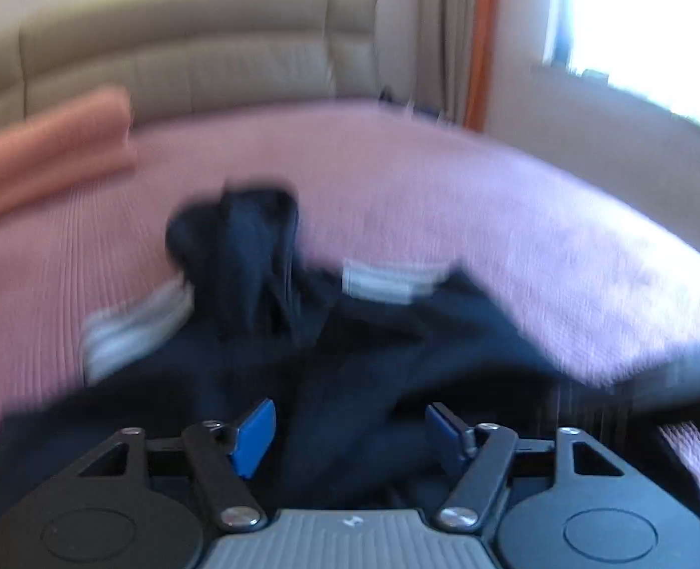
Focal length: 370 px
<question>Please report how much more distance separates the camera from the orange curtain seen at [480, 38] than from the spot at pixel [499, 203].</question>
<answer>approximately 850 mm</answer>
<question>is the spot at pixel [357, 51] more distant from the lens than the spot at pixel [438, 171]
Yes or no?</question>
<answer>yes</answer>
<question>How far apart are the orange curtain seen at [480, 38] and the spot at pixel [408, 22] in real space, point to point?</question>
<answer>approximately 416 mm</answer>
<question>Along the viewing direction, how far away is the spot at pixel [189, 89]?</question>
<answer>approximately 1142 mm</answer>
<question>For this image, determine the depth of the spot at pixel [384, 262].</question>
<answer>approximately 431 mm</answer>
